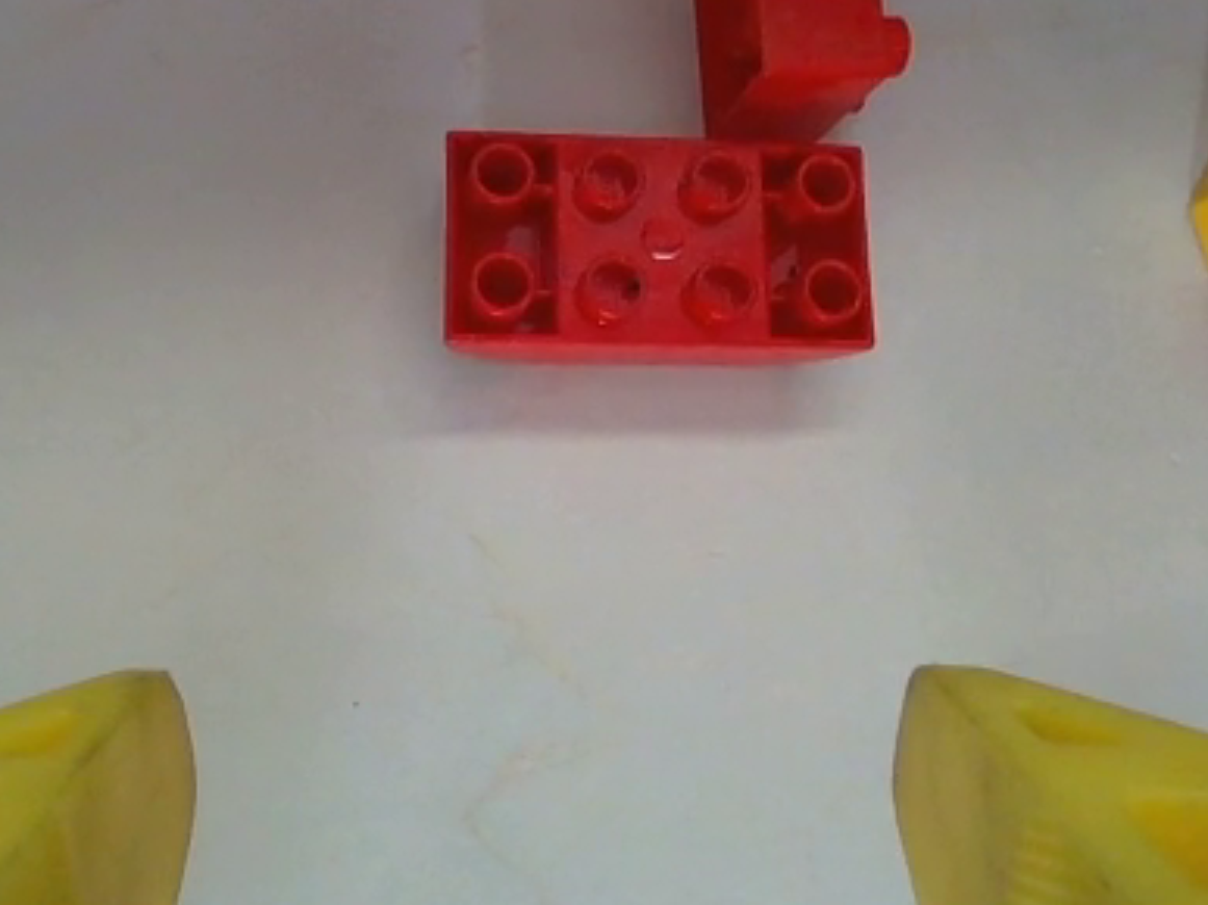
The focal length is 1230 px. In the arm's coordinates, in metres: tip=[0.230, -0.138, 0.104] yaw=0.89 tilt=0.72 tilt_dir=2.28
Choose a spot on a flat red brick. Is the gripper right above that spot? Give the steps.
Flat red brick: pixel (657, 238)
Spot straight below the gripper: (447, 668)
Offset right in the image ≈ 0.028 m
Offset up in the image ≈ 0.060 m
Image right, in the arm's axes = (cos(yaw), sin(yaw)) = (cos(0.89), sin(0.89)) = (0.629, 0.777)
Image up, in the arm's axes = (-sin(yaw), cos(yaw)) = (-0.777, 0.629)
Move = offset right · image right + offset up · image up = 0.028 · (0.629, 0.777) + 0.060 · (-0.777, 0.629) = (-0.029, 0.059) m
Goal = tip + move = (0.230, -0.138) + (-0.029, 0.059) = (0.201, -0.079) m
Length of the move = √((-0.029)² + 0.059²) = 0.066 m
Lined up (within 0.02 m)? 0.066 ≥ 0.02, so no
